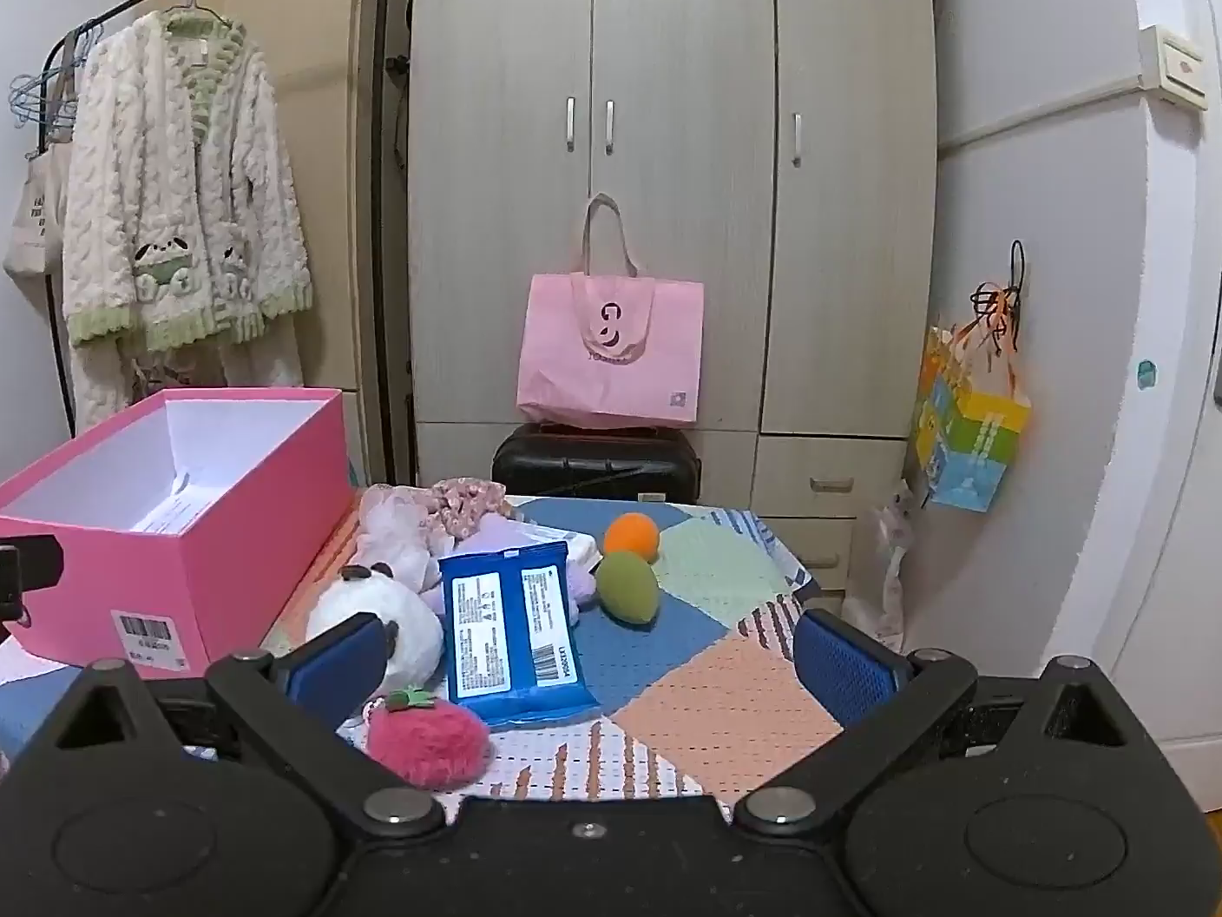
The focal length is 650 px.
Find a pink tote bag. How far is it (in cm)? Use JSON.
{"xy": [614, 347], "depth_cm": 110.2}
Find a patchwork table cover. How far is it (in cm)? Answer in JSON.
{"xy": [706, 704], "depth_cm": 34.7}
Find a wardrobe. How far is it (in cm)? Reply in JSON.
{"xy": [715, 53], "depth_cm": 99.9}
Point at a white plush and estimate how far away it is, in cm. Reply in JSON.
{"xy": [377, 594], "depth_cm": 32.2}
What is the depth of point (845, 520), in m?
1.337
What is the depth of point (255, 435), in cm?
55.1
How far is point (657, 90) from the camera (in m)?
1.035
